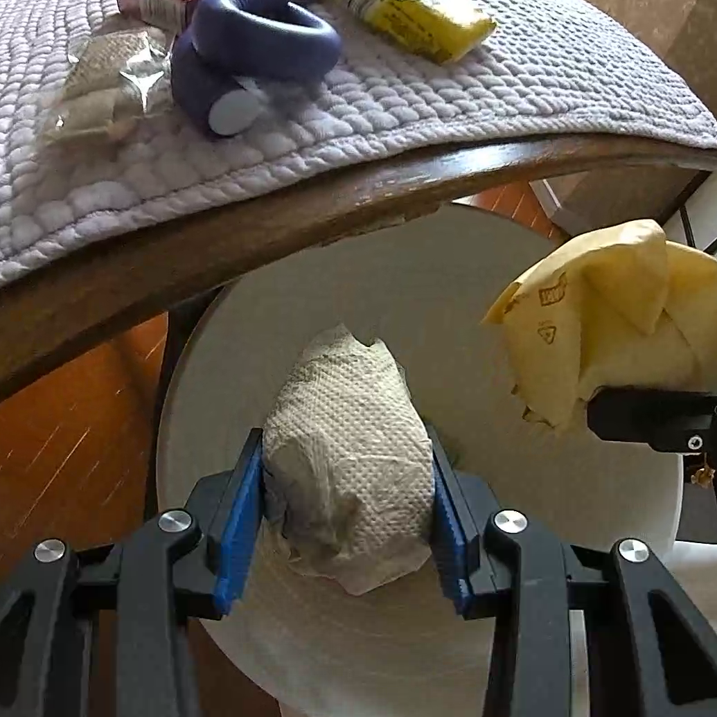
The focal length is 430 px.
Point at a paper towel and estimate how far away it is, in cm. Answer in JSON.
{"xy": [344, 438], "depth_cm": 9.3}
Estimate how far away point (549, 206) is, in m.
1.247
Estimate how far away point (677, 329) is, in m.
0.104
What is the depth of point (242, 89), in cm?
8.9
